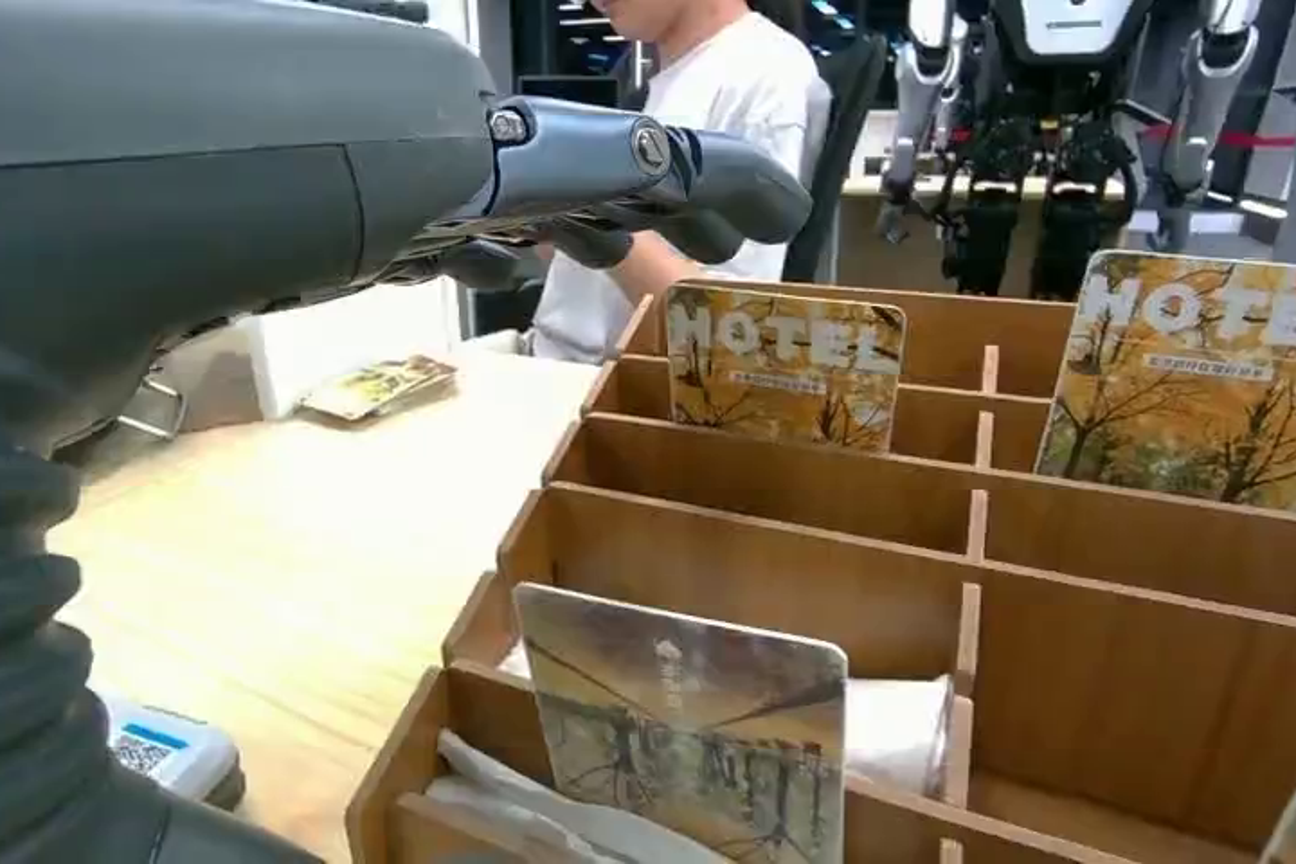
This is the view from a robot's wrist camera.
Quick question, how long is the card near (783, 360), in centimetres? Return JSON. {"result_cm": 5.2}
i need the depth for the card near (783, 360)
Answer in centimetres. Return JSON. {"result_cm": 17.8}
